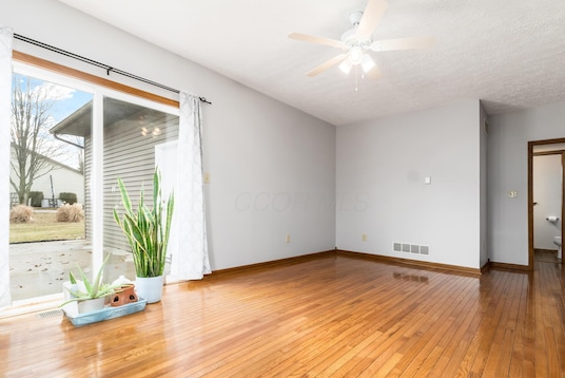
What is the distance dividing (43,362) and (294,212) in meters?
3.94

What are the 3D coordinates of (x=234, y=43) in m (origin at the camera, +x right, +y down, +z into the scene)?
(-0.52, -1.60, 3.35)

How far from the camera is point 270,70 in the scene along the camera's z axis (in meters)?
3.94

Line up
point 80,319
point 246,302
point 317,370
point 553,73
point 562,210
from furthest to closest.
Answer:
point 562,210, point 553,73, point 246,302, point 80,319, point 317,370

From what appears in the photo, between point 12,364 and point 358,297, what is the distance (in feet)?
9.22

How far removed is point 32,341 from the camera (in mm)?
2149

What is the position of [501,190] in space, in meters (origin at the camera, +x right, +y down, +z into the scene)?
(3.95, 0.03, 5.01)

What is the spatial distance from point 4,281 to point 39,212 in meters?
0.64

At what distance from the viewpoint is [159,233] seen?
312 cm

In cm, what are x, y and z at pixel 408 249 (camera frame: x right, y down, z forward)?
(231, 111, 514)

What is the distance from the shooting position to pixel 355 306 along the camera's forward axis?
112 inches

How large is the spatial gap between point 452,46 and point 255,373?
141 inches

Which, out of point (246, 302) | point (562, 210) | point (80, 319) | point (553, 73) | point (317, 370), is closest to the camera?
point (317, 370)

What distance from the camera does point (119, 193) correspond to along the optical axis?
337 cm

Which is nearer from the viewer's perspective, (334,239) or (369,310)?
(369,310)

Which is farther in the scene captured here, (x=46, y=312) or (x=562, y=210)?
(x=562, y=210)

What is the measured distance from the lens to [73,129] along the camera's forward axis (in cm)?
313

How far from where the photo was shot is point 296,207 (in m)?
5.41

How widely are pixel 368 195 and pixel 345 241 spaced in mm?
1098

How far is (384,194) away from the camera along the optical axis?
218 inches

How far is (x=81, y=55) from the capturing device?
3.03 meters

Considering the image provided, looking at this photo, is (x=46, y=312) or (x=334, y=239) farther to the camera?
(x=334, y=239)

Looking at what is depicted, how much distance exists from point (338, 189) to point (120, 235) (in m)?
4.27
